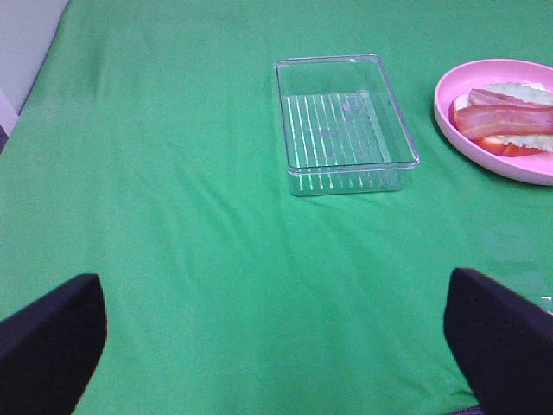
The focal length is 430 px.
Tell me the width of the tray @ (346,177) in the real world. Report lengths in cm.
approx. 14.1 cm

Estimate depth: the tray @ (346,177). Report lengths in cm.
approx. 45.9 cm

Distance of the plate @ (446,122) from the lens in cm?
approx. 49.2 cm

